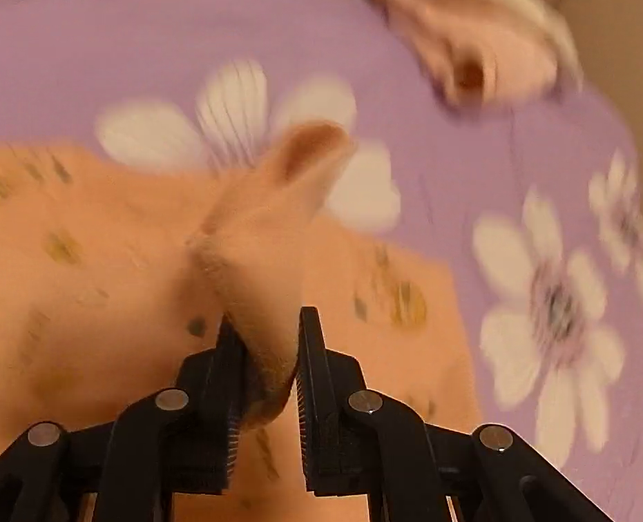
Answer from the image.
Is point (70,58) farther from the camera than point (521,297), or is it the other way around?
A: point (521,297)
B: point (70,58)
A
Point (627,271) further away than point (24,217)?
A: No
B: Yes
B
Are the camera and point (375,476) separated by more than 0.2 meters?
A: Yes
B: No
B
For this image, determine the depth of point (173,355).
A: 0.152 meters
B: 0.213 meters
B
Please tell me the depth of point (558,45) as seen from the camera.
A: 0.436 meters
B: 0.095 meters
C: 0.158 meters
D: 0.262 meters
A
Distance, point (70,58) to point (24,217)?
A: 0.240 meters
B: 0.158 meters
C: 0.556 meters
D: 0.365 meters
B
